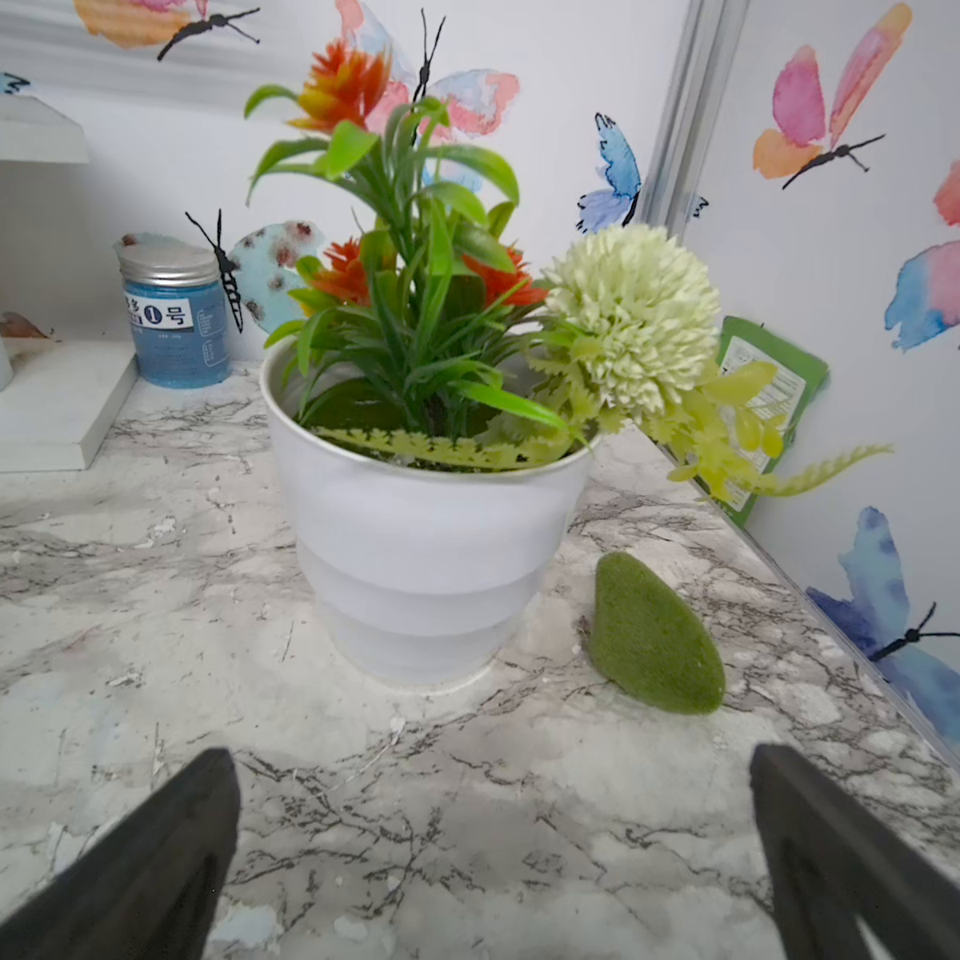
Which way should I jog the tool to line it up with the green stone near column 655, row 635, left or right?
Right, judging by the image.
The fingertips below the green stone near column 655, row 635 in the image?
Yes.
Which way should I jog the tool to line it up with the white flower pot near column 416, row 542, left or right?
Left, judging by the image.
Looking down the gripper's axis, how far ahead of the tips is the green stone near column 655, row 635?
The green stone near column 655, row 635: 120 millimeters.
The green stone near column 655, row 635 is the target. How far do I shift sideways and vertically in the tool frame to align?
The gripper should go 75 millimeters right and 76 millimeters down.
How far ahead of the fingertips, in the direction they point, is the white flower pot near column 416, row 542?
78 millimeters forward.
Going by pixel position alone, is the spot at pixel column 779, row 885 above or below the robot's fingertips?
In the frame, the spot at pixel column 779, row 885 is below the robot's fingertips.
